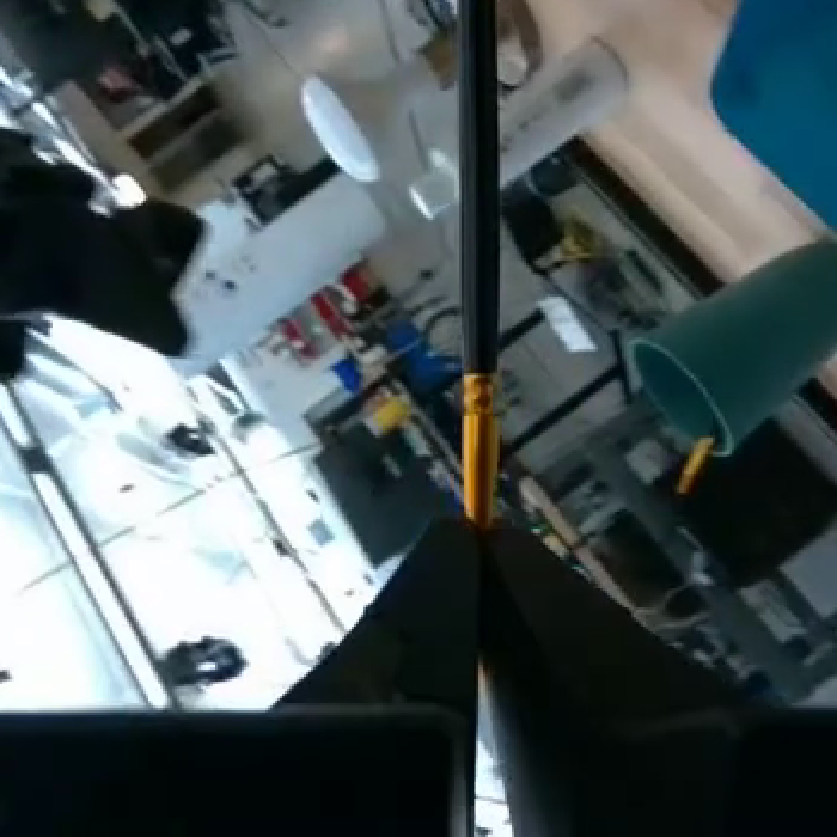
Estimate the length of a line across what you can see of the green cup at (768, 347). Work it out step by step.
Actual size ≈ 7.0 cm
Opposite edges: (720, 293), (801, 384)
Size in the image = √((801 − 720)² + (384 − 293)²) = 122 px
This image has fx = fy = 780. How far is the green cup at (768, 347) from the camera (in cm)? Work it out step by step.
Distance from the camera = focal length × actual size ÷ size in the image = 780 × 7.0 ÷ 122 = 44.8 cm
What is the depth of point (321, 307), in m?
4.216
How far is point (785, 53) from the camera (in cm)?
33.6
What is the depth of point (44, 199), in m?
0.311
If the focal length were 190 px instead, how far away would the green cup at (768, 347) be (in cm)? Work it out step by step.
Distance from the camera = focal length × actual size ÷ size in the image = 190 × 7.0 ÷ 122 = 10.9 cm
